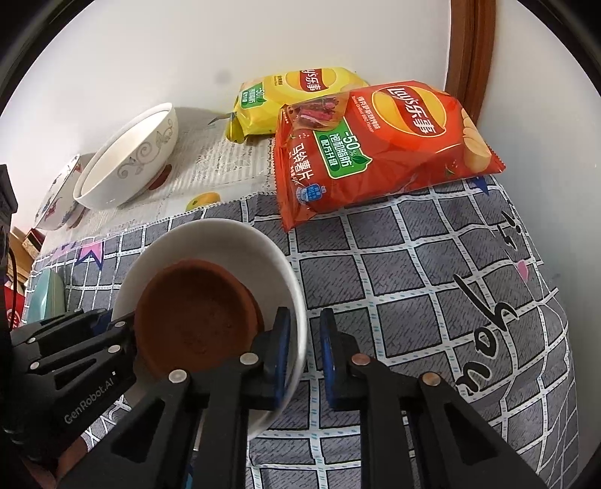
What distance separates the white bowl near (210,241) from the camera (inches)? 5.1 in
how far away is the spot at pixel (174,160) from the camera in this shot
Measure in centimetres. 27.4 cm
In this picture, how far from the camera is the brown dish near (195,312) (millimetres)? 119 mm
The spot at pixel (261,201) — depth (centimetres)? 18.9 cm
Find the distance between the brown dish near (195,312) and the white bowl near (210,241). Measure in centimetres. 4.3 cm
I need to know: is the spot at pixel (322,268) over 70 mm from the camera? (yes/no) Yes
